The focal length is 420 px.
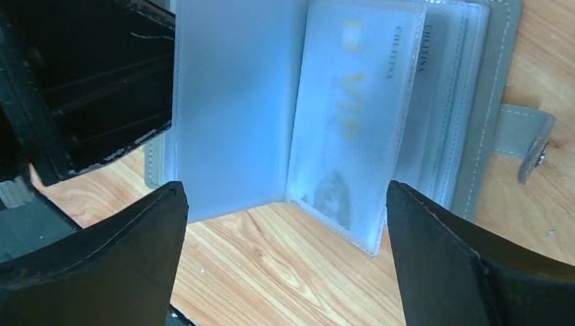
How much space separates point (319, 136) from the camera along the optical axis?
17.1cm

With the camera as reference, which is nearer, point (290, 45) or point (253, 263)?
point (290, 45)

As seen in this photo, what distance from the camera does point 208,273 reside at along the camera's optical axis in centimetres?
25.0

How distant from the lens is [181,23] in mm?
140

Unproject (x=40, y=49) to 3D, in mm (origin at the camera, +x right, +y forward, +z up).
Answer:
(-74, 122, 34)

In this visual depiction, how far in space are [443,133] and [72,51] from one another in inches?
5.35

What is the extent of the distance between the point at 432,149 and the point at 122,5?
12.4cm

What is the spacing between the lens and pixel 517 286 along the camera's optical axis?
6.4cm

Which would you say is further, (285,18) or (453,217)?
(285,18)

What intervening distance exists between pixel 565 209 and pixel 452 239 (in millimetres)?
114

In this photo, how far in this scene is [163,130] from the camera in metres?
0.15

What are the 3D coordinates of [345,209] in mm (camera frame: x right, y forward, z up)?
(23, 165, -18)

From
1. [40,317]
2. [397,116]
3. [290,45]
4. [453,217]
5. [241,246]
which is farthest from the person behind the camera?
[241,246]

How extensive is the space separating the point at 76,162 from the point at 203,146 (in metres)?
0.04

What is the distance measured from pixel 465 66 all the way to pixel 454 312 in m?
0.10

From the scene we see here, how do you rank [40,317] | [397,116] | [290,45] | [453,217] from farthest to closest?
[290,45], [397,116], [453,217], [40,317]

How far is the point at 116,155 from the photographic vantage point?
0.14 m

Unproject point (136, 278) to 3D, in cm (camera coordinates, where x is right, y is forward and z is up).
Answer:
(-3.7, 10.3, -2.8)

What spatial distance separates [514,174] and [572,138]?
2.5cm

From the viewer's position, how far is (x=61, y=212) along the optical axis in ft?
0.92

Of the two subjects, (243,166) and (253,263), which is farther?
(253,263)

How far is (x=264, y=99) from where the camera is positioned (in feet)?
0.56

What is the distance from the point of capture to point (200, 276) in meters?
0.25
